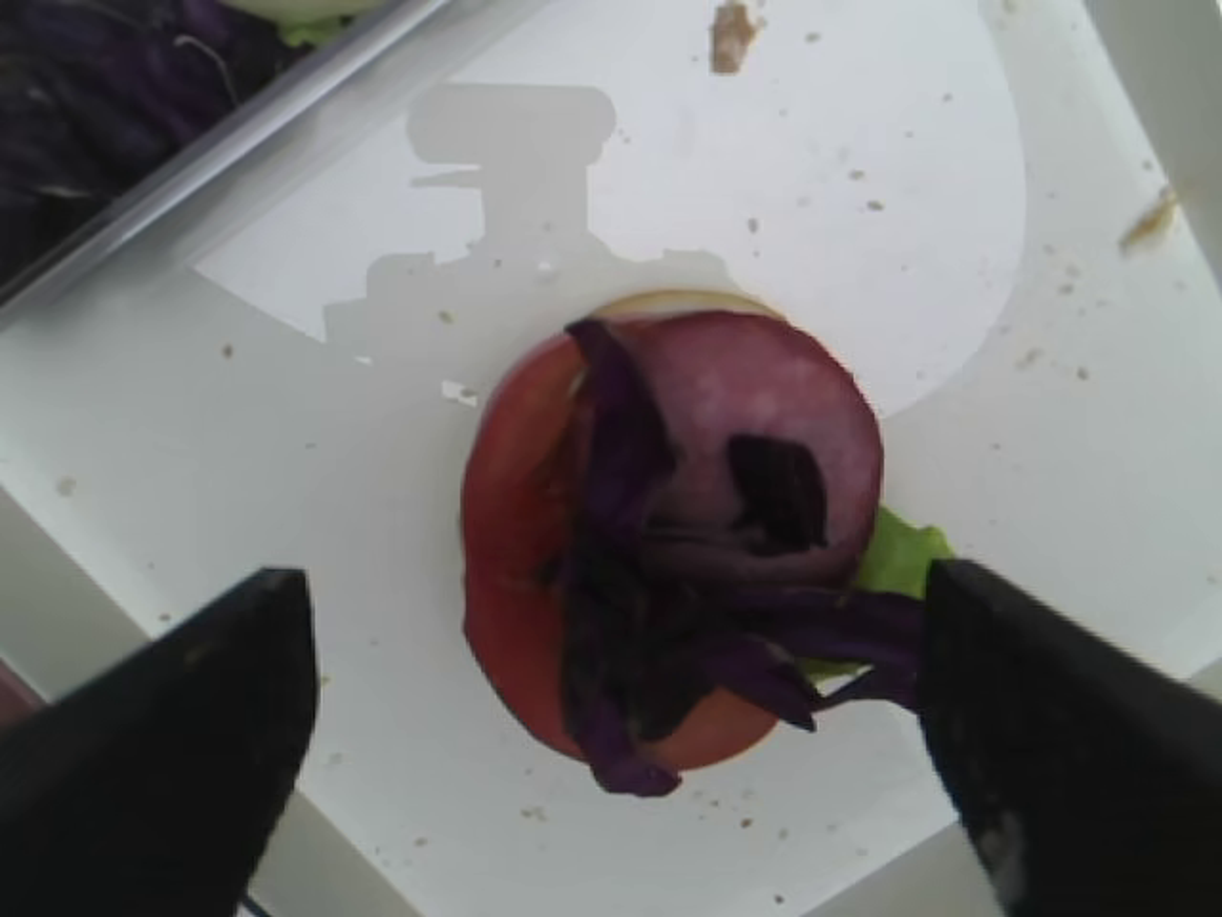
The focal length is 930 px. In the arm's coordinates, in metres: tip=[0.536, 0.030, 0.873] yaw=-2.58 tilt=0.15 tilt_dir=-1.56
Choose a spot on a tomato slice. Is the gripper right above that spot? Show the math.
Tomato slice: at (510, 574)
Spot straight below the gripper: (602, 540)
Error right in the image: about -0.015 m
Error up in the image: about -0.015 m
Image right, in the arm's axes = (cos(yaw), sin(yaw)) = (cos(-2.58), sin(-2.58)) = (-0.846, -0.533)
Image up, in the arm's axes = (-sin(yaw), cos(yaw)) = (0.533, -0.846)
Move = error right * image right + error up * image up = -0.015 * (-0.846, -0.533) + (-0.015) * (0.533, -0.846) = (0.005, 0.021) m
Target = tip + move = (0.536, 0.030) + (0.005, 0.021) = (0.541, 0.051) m
Length of the move = sqrt(0.005^2 + 0.021^2) = 0.022 m
Lined up (within 0.02 m)? 0.022 >= 0.02, so no
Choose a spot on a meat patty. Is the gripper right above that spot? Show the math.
Meat patty: at (764, 413)
Spot straight below the gripper: (602, 540)
Error right in the image: about 0.029 m
Error up in the image: about 0.018 m
Image right, in the arm's axes = (cos(yaw), sin(yaw)) = (cos(-2.58), sin(-2.58)) = (-0.846, -0.533)
Image up, in the arm's axes = (-sin(yaw), cos(yaw)) = (0.533, -0.846)
Move = error right * image right + error up * image up = 0.029 * (-0.846, -0.533) + 0.018 * (0.533, -0.846) = (-0.015, -0.031) m
Target = tip + move = (0.536, 0.030) + (-0.015, -0.031) = (0.521, -0.001) m
Length of the move = sqrt((-0.015)^2 + (-0.031)^2) = 0.034 m
Lined up (within 0.02 m)? 0.034 >= 0.02, so no
